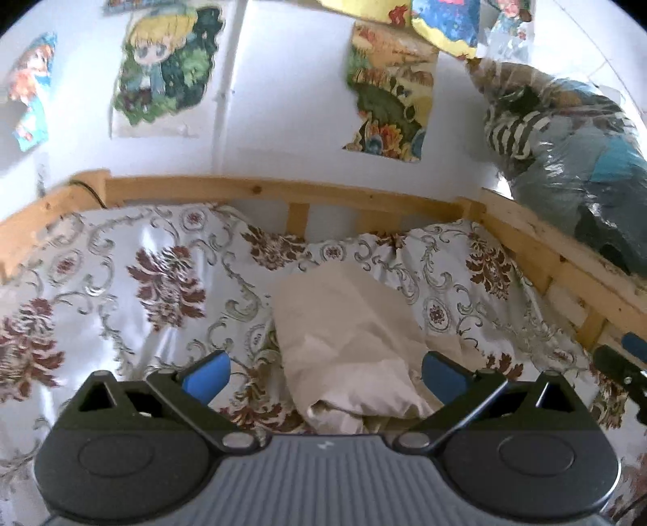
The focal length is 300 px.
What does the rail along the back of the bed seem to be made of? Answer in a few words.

Light-coloured wood

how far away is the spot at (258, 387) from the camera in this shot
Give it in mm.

381

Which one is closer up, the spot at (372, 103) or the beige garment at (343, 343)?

beige garment at (343, 343)

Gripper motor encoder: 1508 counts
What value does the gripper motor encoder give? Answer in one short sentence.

The gripper motor encoder reads 1508 counts.

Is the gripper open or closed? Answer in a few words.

It is open.

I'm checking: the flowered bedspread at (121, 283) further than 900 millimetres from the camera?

no

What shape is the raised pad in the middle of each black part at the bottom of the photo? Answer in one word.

Round

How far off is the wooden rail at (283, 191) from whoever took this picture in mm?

678

